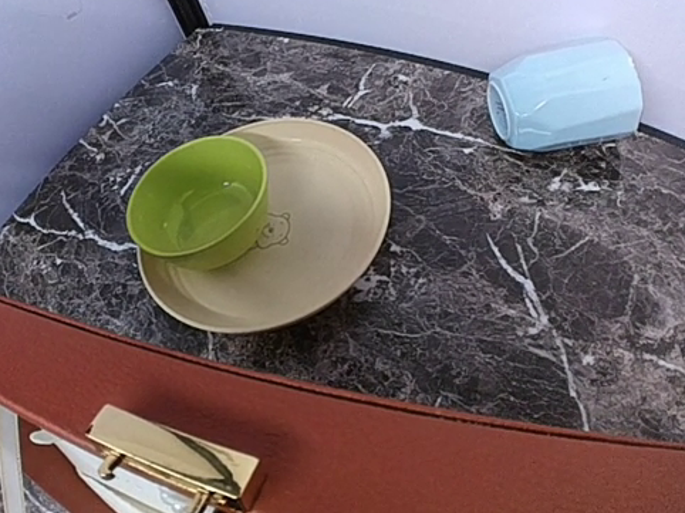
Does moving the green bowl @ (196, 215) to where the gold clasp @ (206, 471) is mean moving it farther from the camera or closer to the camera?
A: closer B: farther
A
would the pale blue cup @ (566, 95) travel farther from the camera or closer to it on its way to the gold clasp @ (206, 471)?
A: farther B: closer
B
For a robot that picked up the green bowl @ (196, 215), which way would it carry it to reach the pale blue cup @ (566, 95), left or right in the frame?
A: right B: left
A
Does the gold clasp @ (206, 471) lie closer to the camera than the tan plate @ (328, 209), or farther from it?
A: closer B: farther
A
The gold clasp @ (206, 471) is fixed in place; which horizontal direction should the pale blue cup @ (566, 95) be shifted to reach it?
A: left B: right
A
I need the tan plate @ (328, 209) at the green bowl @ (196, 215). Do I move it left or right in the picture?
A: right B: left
B
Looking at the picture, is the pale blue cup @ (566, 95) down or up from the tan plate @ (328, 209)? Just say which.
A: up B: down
A
